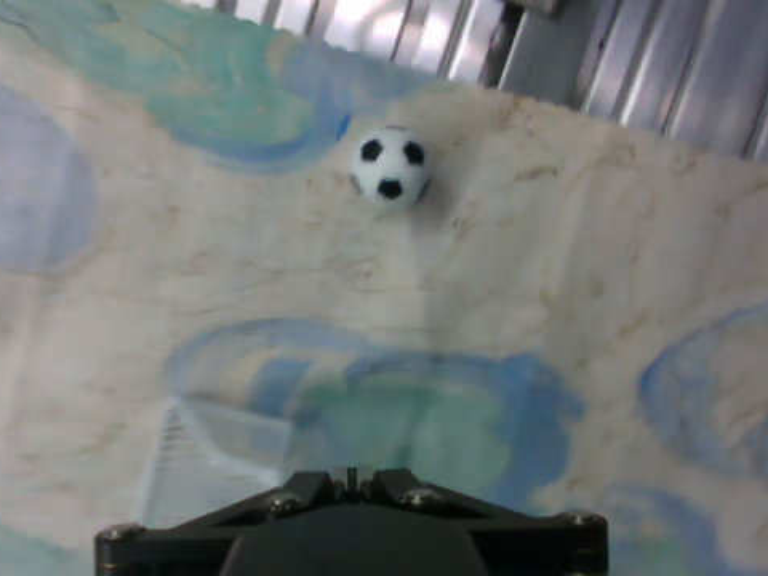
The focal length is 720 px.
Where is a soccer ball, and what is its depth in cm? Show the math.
Pixel: (389, 170)
Endpoints: (390, 127), (390, 208)
Span in the image = 208 - 127 = 81 px
Real span ≈ 3.3 cm
Depth = focal length × real span / span in the image = 720 × 3.3 / 81 = 29.3 cm
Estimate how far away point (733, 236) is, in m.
0.326
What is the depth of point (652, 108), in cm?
32.1
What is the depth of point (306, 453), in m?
0.334
